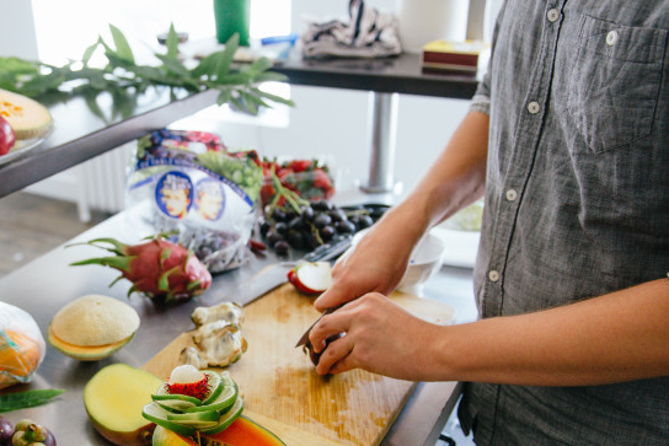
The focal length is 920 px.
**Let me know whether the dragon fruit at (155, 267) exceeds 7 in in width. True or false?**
False.

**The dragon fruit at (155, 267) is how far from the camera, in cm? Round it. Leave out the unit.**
124

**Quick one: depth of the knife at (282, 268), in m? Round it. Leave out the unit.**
1.34

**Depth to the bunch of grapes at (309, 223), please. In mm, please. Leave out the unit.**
1439

